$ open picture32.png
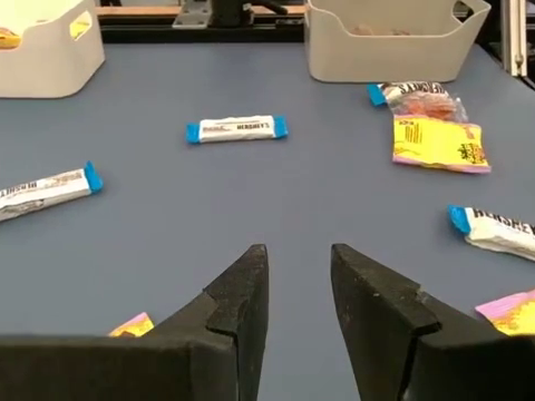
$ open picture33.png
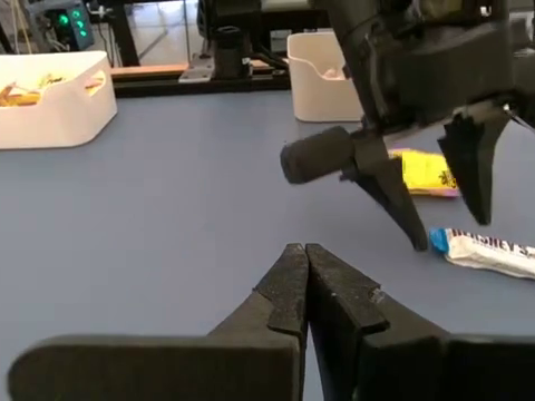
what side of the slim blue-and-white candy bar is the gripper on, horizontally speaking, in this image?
left
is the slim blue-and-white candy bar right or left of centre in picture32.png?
left
